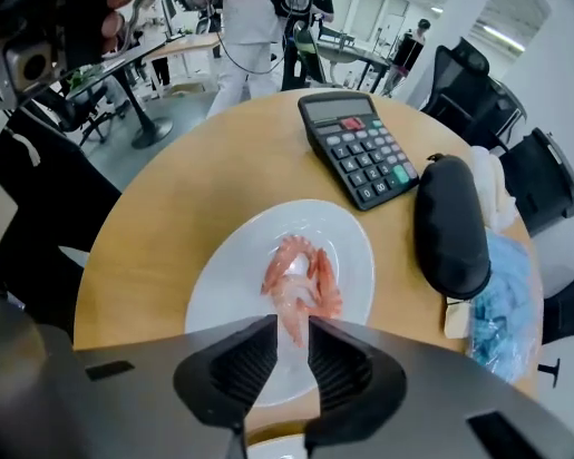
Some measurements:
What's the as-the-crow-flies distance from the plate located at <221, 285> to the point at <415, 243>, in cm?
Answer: 19.4 cm
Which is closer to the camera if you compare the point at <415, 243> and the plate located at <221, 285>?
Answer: the plate located at <221, 285>
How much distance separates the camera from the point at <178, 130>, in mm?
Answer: 1168 mm
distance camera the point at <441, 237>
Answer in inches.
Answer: 4.4 in
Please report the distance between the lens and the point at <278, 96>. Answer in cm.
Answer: 23.3 cm
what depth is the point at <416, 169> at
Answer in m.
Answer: 0.200 m
